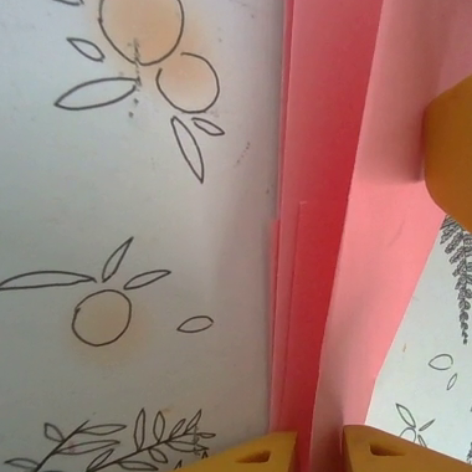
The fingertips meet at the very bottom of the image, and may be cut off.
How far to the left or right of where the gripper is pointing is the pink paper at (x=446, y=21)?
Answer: Probably 2.5 cm to the right.
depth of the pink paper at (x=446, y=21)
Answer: 9.6 cm from the camera.
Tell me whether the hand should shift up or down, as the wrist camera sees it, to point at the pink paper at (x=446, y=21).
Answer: Shift up.
